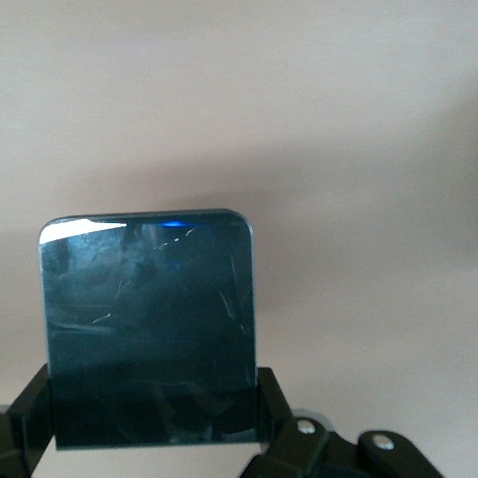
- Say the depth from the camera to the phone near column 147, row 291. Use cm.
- It's 13.3 centimetres away.
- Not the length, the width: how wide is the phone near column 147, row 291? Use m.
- Best guess: 0.072 metres.
